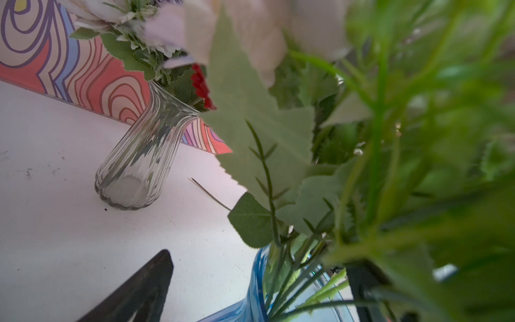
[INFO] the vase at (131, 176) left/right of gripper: left
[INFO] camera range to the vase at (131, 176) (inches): 11.4
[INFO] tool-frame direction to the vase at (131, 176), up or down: down
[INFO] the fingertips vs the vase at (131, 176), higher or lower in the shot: lower
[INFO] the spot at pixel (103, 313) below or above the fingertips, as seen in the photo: below
